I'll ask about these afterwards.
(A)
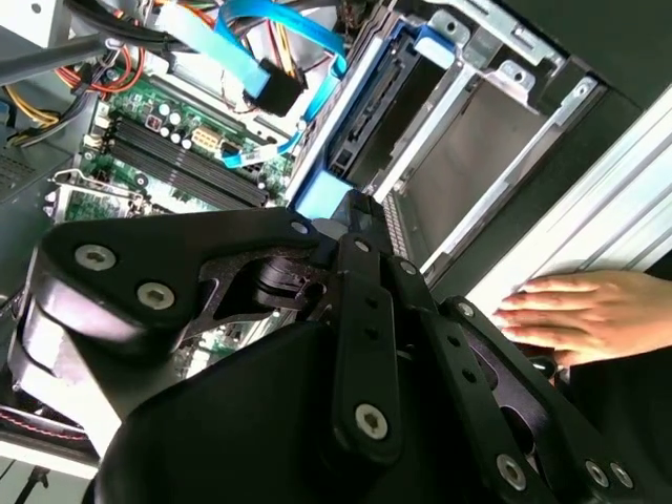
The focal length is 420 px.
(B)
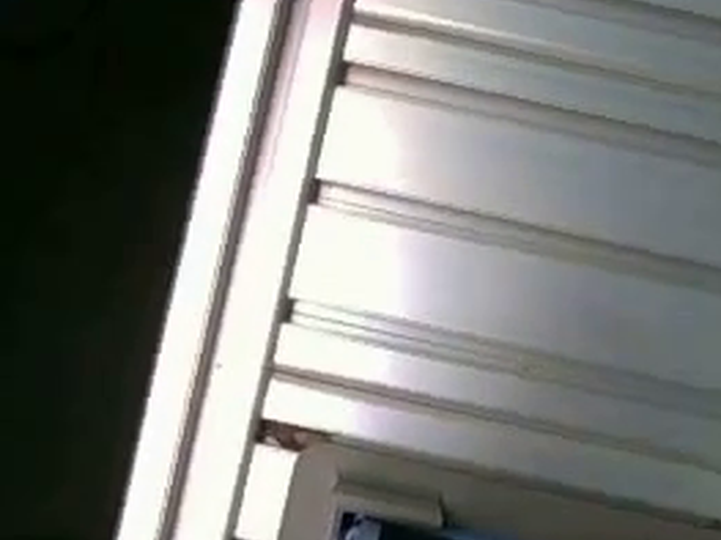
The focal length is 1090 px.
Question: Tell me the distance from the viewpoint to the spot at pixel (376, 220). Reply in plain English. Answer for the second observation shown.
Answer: Around 0.355 m.

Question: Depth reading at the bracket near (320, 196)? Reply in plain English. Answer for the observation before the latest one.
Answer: About 0.205 m.

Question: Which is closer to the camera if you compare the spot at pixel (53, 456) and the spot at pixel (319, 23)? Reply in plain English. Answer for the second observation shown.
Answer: Closer: the spot at pixel (319, 23)

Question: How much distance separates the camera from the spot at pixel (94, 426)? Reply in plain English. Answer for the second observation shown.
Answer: Its depth is about 1.194 m.

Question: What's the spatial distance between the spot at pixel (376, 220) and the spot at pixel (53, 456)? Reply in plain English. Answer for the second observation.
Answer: I get 0.932 m.

